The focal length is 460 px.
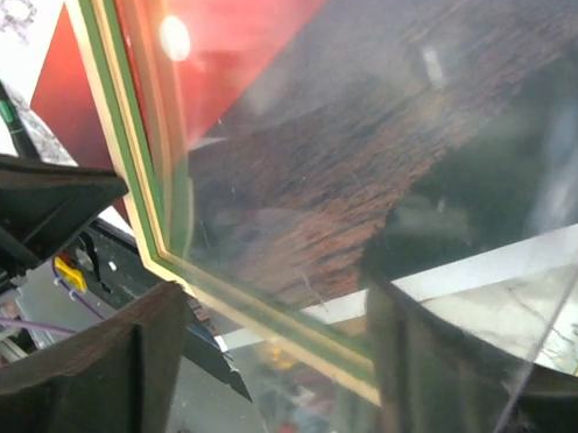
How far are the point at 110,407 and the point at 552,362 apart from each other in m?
0.220

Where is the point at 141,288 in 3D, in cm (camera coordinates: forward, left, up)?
(48.7, 15.7, -7.7)

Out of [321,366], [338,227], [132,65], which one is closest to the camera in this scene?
[338,227]

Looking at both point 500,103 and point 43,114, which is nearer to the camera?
point 500,103

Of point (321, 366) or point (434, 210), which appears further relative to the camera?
point (321, 366)

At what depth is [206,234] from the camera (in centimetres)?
35.0

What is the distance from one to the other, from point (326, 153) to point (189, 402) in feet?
1.493

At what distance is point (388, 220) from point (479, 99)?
7.9 cm

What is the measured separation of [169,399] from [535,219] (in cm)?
16.1

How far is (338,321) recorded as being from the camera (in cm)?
30.6

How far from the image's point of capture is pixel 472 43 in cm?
17.4

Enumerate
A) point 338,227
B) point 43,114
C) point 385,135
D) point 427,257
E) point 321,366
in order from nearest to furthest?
point 385,135 < point 427,257 < point 338,227 < point 321,366 < point 43,114

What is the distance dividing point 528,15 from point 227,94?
0.522 feet

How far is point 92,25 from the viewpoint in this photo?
0.286 m

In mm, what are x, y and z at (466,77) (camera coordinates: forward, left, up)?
(181, -70, 55)

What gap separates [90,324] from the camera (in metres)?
0.662

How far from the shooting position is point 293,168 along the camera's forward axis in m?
0.263

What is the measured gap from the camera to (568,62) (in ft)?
0.518

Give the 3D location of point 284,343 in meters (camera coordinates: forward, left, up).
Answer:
(0.360, 0.003, -0.101)

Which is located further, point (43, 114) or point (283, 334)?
point (43, 114)

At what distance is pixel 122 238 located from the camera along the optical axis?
46.8cm

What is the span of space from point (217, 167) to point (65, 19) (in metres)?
0.155

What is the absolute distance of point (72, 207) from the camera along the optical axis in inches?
12.76
